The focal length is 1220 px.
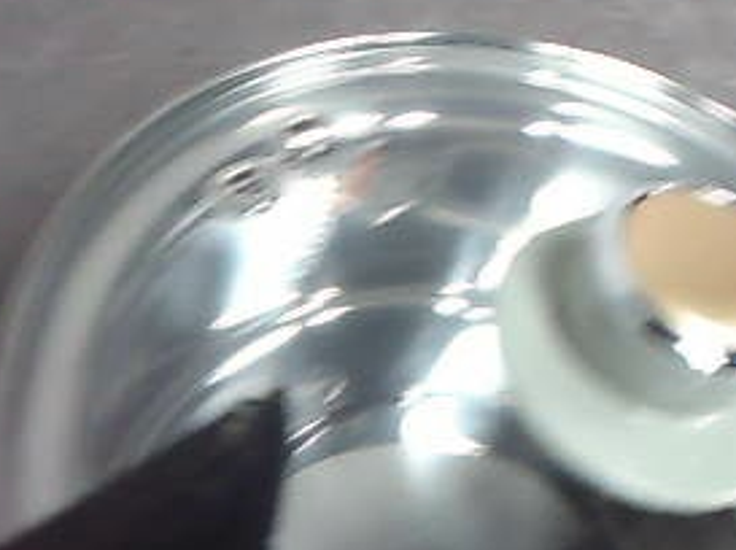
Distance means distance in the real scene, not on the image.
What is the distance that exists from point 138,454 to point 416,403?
0.098 metres

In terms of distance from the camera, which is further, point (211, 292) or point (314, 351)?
point (314, 351)

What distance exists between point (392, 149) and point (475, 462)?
3.76 inches

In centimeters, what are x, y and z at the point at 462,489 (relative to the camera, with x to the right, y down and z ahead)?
(2.7, 6.2, 35.9)

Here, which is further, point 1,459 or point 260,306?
point 260,306

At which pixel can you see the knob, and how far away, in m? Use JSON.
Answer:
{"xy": [678, 365], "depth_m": 0.217}

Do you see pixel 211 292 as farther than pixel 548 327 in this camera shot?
Yes

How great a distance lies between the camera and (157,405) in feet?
0.969

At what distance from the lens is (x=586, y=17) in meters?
0.582

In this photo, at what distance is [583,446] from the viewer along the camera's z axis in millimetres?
224

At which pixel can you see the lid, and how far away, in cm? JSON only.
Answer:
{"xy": [427, 419], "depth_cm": 36.0}

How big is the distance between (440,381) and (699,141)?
103mm

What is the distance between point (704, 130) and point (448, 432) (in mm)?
116

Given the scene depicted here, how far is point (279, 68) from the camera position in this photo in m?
0.320

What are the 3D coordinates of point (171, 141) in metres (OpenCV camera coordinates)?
(-0.046, -0.032, 0.302)

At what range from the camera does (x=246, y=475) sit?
0.117 m

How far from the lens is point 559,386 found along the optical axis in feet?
0.750

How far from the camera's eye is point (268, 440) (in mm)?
127

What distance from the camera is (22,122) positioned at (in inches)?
18.76
